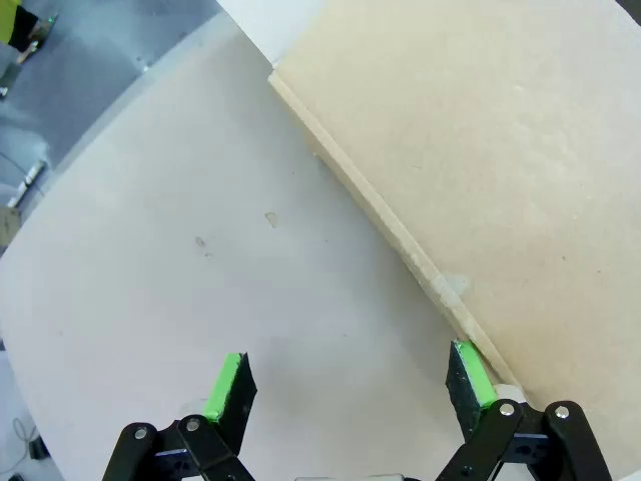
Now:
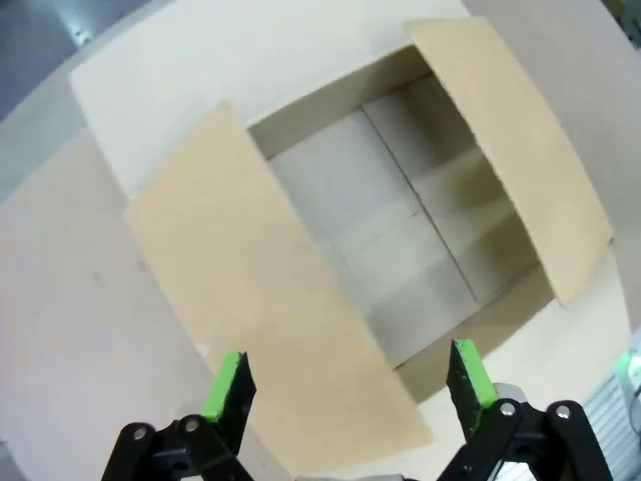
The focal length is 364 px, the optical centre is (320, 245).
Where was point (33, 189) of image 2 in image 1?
[104, 148]
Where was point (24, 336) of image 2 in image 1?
[90, 343]
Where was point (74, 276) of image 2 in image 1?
[164, 247]
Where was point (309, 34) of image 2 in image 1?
out of view
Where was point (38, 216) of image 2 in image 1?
[111, 179]
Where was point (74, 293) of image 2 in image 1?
[164, 271]
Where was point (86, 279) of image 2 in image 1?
[183, 248]
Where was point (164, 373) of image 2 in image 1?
[314, 377]
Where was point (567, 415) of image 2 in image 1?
on the gripper
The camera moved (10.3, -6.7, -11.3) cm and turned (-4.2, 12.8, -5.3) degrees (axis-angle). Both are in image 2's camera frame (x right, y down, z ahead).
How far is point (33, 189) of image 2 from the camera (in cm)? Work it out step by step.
In image 1: (104, 148)
Lens distortion: too large to triangulate
Estimated depth: about 35.8 cm
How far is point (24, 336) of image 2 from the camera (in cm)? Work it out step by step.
In image 1: (90, 343)
Lens distortion: too large to triangulate
Estimated depth: about 34.6 cm
